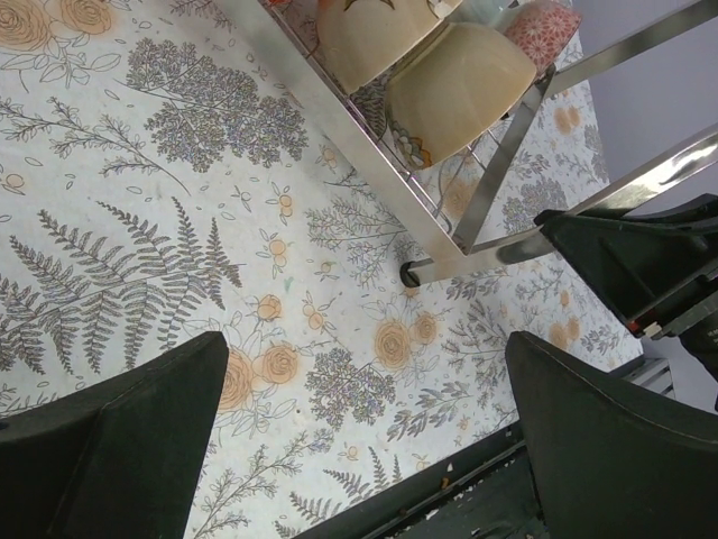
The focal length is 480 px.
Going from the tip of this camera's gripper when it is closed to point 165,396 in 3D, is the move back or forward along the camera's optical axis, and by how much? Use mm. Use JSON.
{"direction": "back", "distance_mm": 44}

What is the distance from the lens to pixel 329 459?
347 millimetres

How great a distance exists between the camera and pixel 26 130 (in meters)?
0.266

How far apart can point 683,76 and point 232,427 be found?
76.9cm

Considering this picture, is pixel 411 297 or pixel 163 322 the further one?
pixel 411 297

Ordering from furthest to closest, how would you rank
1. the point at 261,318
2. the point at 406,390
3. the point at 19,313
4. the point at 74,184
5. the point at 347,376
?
the point at 406,390, the point at 347,376, the point at 261,318, the point at 74,184, the point at 19,313

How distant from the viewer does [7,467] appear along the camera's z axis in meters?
0.060

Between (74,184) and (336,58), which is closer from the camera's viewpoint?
(74,184)

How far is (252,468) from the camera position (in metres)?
0.312

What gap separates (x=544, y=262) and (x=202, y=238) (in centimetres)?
41.0

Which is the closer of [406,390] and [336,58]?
[336,58]

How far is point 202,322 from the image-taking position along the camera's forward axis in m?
0.308

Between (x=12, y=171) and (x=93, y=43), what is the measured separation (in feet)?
0.310

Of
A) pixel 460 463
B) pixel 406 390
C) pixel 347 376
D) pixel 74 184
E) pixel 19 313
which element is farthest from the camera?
pixel 460 463

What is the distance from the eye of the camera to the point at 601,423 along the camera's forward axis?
8.7 centimetres

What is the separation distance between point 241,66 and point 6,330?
22.8 centimetres

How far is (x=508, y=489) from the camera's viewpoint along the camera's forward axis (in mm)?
460

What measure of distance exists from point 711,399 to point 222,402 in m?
0.754

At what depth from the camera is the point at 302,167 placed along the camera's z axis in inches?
14.73

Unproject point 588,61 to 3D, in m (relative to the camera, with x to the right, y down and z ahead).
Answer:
(0.235, -0.213, 0.485)

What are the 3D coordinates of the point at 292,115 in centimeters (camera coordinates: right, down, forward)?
(-5.1, -11.9, 37.6)

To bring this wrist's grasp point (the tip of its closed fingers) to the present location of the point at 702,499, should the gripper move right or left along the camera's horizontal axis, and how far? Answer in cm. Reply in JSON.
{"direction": "right", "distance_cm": 4.2}

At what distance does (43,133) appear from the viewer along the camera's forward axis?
27.1cm

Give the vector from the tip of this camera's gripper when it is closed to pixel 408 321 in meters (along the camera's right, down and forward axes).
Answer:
(0.040, 0.025, 0.268)

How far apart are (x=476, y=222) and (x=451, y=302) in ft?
0.318

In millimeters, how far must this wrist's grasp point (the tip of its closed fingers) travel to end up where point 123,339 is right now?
189

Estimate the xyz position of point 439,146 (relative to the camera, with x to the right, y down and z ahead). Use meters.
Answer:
(0.055, -0.084, 0.329)
